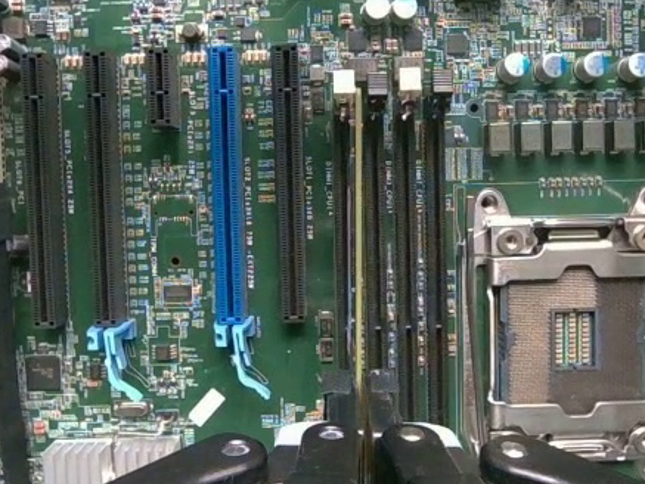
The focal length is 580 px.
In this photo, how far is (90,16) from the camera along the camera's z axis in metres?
0.193

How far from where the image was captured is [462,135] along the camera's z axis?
7.78 inches

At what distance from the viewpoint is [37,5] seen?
0.192m

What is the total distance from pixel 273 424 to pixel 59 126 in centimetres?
12.6

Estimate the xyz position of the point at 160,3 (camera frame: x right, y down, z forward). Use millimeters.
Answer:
(-55, -81, 193)

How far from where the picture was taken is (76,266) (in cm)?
20.0

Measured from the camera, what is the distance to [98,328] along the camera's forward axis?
19.4 cm

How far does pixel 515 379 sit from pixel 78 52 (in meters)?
0.187

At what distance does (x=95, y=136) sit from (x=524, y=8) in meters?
0.152

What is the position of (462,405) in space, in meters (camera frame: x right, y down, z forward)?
(0.049, 0.056, 0.204)

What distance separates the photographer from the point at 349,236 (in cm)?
19.9

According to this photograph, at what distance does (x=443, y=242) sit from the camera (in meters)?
0.199

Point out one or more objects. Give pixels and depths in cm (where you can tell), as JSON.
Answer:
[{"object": "empty processor socket", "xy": [573, 337], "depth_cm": 20.2}, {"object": "motherboard", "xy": [174, 219], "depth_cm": 19.9}, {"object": "ram", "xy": [360, 248]}]

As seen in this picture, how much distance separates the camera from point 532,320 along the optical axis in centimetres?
20.1
